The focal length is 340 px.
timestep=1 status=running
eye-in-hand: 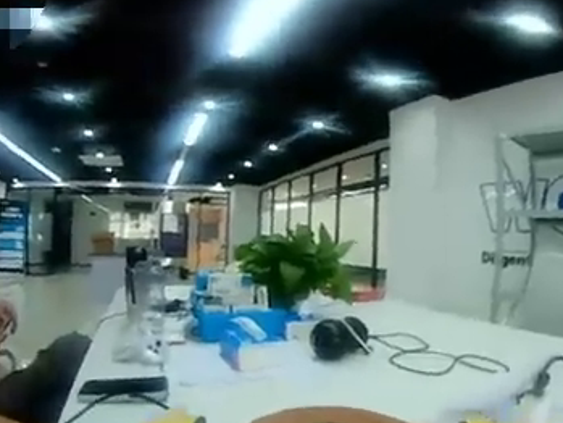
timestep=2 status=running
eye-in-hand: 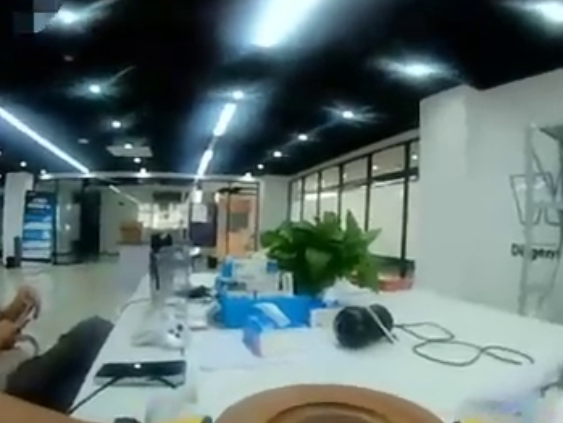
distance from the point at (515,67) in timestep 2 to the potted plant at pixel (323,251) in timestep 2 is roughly 3.0 metres
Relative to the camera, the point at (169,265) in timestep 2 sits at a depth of 0.9 metres.
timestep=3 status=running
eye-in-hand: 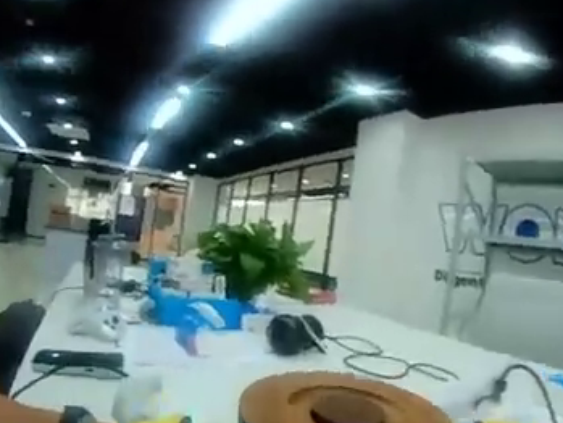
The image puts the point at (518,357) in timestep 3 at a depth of 0.8 metres.
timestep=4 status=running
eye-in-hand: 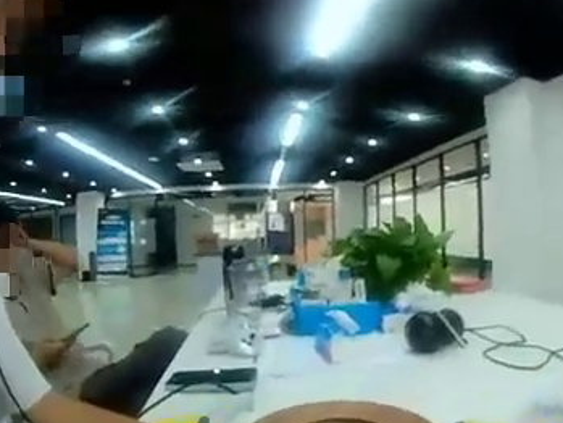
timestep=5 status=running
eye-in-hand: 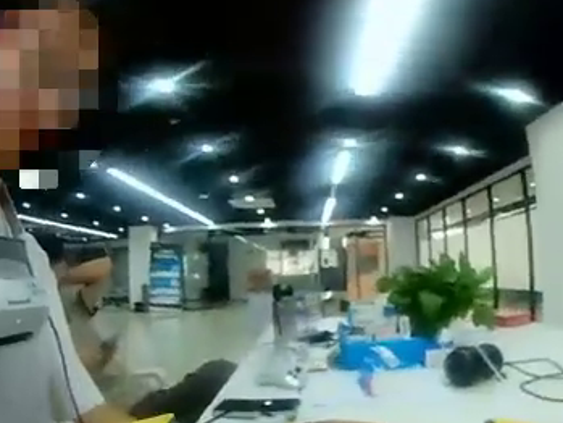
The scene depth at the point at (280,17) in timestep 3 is 2.4 metres.
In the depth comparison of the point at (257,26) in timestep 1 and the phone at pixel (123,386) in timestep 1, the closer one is the phone at pixel (123,386) in timestep 1.
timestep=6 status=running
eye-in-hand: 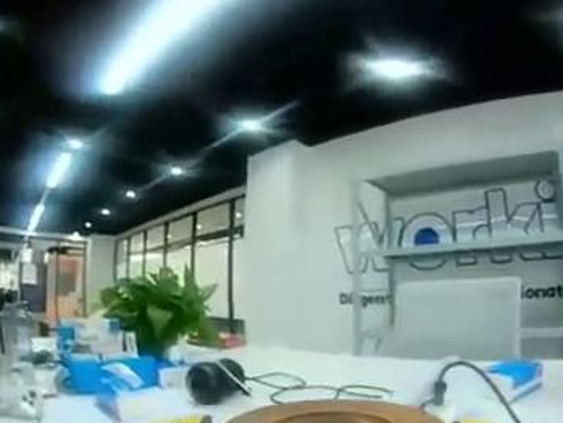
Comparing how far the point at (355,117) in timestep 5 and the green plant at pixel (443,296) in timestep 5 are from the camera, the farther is the point at (355,117) in timestep 5.
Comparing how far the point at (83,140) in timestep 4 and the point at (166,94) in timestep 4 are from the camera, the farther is the point at (83,140) in timestep 4.
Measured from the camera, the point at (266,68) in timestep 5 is 2.8 metres away.
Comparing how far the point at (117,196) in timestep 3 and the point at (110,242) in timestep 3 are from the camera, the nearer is the point at (110,242) in timestep 3.
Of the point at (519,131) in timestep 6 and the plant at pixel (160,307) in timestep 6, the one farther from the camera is the point at (519,131) in timestep 6.
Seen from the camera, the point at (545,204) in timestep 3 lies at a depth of 2.1 metres.
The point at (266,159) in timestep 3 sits 6.1 metres from the camera.
